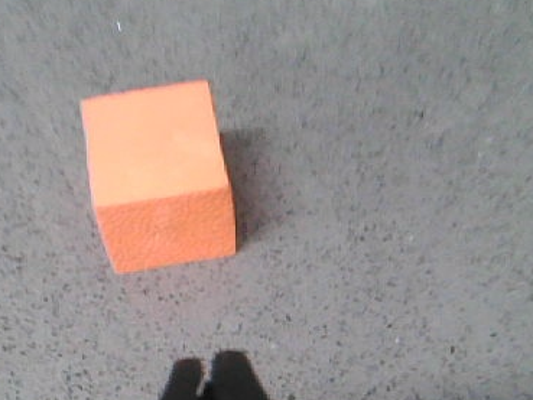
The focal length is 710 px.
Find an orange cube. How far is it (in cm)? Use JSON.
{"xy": [156, 163], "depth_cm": 30.2}
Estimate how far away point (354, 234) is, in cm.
34.8
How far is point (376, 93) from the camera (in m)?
0.398
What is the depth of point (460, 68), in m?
0.405
